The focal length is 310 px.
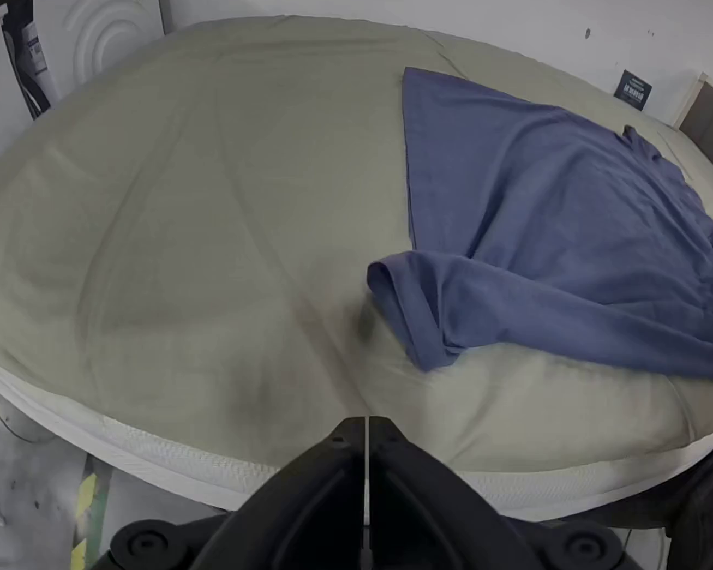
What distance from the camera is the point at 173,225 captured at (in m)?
0.204

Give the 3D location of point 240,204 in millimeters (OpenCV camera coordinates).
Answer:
(-88, -61, 219)

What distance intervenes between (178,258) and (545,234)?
29.2 cm

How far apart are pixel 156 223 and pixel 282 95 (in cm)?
22.7

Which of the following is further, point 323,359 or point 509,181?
point 509,181

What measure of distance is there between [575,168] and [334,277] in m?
0.346

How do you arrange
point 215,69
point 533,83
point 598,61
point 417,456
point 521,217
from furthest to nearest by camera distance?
point 598,61, point 533,83, point 215,69, point 521,217, point 417,456

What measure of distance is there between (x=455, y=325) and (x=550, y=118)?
0.437 meters

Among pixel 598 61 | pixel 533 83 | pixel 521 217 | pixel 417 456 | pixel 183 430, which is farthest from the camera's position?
pixel 598 61

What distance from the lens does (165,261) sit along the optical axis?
0.616 feet

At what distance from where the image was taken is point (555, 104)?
43.7 cm

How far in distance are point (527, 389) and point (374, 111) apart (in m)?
0.312

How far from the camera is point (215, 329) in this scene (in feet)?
0.551

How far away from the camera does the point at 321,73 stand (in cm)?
36.9

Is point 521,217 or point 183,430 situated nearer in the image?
point 183,430

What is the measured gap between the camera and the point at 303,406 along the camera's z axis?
15.4cm

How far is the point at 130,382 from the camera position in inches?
5.82

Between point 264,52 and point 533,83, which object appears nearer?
point 264,52

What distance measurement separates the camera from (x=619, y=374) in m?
0.177

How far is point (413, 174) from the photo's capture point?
25.5 centimetres

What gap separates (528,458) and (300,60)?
1.829 ft

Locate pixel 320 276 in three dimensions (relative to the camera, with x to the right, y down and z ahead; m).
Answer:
(-0.022, -0.005, 0.191)

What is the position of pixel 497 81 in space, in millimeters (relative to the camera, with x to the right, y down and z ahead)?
(251, -372, 445)
